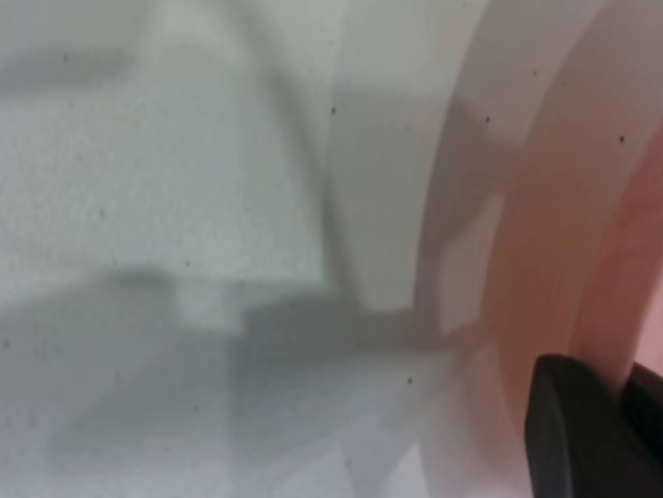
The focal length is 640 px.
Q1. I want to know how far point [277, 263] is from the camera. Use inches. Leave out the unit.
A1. 4.2

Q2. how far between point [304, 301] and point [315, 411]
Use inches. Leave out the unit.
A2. 0.9

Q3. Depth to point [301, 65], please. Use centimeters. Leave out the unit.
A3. 10.1

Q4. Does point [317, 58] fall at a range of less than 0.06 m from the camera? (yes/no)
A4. No.

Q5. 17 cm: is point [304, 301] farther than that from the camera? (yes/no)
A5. No.

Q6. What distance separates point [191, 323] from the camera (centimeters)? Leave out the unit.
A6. 10.0

